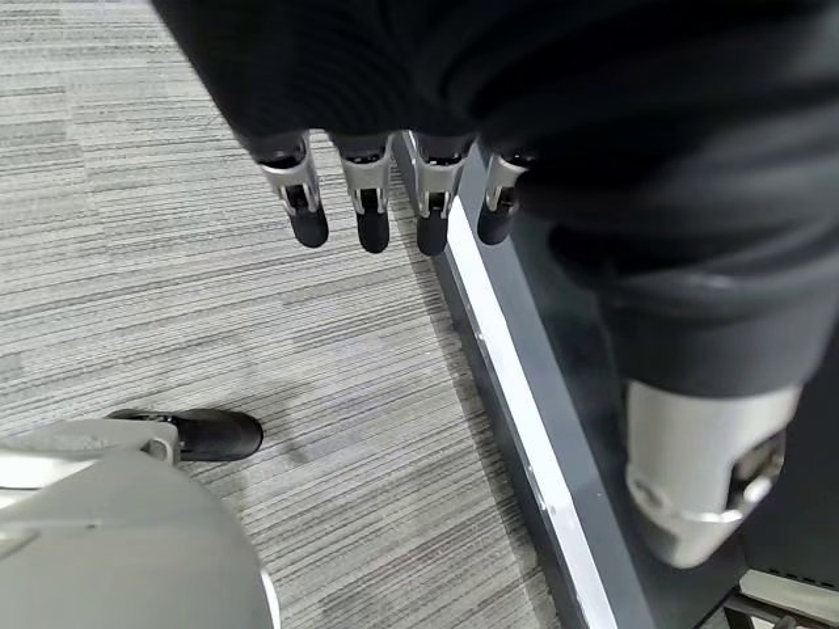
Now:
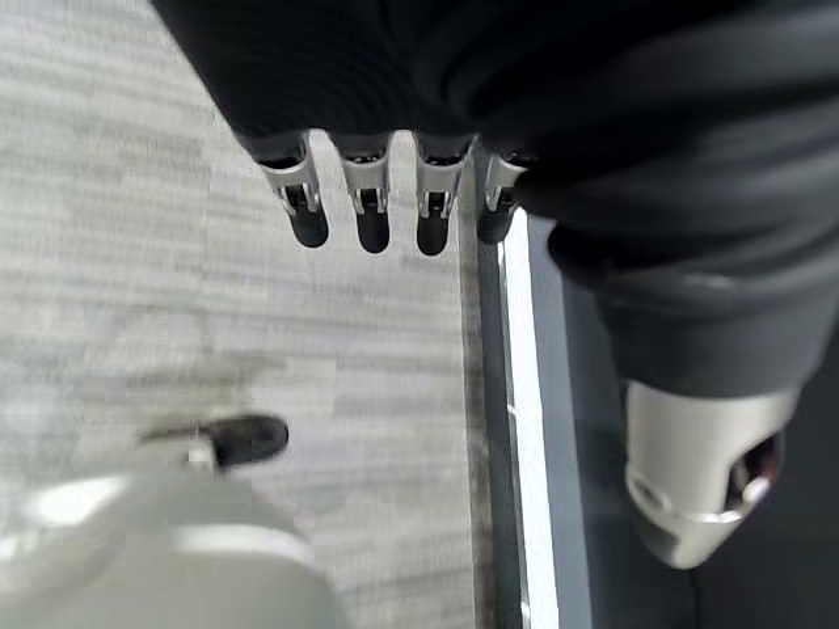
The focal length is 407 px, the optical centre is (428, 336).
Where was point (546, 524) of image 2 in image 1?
[527, 383]
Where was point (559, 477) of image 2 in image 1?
[528, 337]
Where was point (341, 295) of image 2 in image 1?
[262, 232]
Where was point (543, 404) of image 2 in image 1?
[493, 272]
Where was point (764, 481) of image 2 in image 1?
on the gripper
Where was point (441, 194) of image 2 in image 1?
on the gripper
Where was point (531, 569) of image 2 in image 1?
[524, 427]
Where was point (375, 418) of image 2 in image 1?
[340, 343]
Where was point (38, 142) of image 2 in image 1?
out of view
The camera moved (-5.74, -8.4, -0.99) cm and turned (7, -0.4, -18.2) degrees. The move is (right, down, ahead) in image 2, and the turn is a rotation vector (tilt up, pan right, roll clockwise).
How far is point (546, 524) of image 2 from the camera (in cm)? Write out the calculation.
In image 1: (527, 383)
Lens distortion: small
With the camera's turn undone = (527, 383) rotated by (-7, 0.4, 18.2) degrees = (504, 464)
Disparity in y = 464 - 524 = -60 px
Pixels from centre = 464 - 336 = 128 px
Depth = (focal length · move down - pixels from centre · move ahead) / disparity = (407 · (-8.4) - 128 · (-0.99)) / (-60) = (-3418.8 - (-126.72)) / (-60) = -3292.08 / (-60) = 54.9 cm
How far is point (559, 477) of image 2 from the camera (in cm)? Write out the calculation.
In image 1: (528, 337)
Lens distortion: small
With the camera's turn undone = (528, 337) rotated by (-7, 0.4, 18.2) degrees = (519, 418)
Disparity in y = 418 - 477 = -59 px
Pixels from centre = 418 - 336 = 82 px
Depth = (focal length · move down - pixels from centre · move ahead) / disparity = (407 · (-8.4) - 82 · (-0.99)) / (-59) = (-3418.8 - (-81.18)) / (-59) = -3337.62 / (-59) = 56.6 cm
